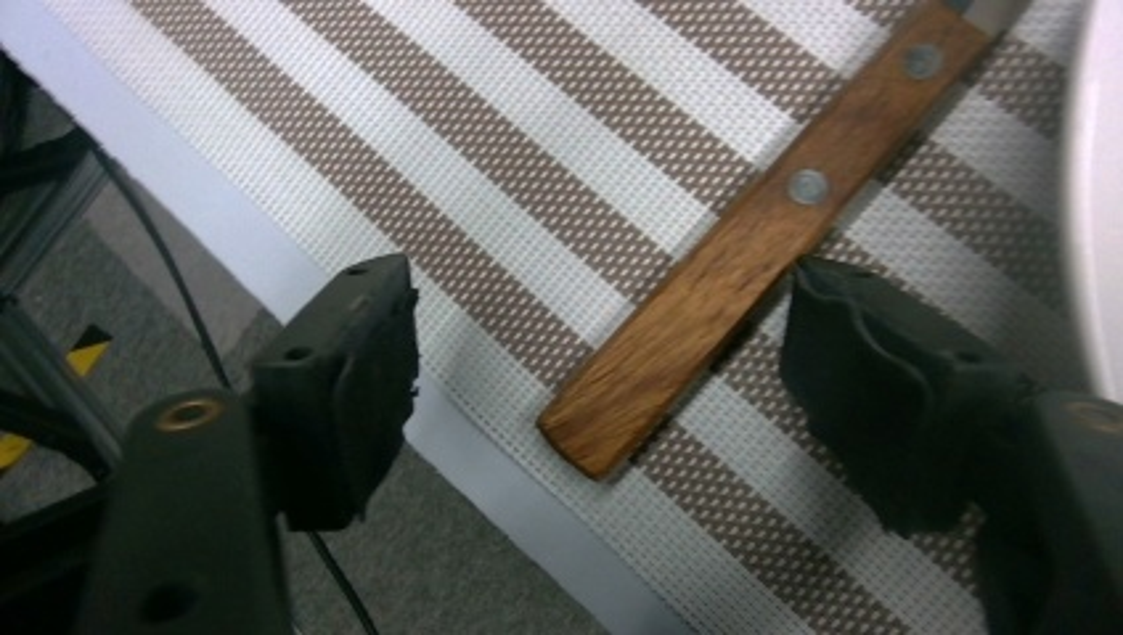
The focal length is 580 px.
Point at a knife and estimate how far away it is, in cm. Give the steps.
Pixel: (618, 395)
Edge pixels: (751, 188), (813, 245)
Span in the image = sqrt((813 - 751)^2 + (245 - 188)^2) = 84 px
Actual span: about 1.5 cm
Depth = focal length * actual span / span in the image = 580 * 1.5 / 84 = 10.4 cm
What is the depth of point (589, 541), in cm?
10.5
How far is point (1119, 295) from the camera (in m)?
0.063
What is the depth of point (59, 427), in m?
0.861
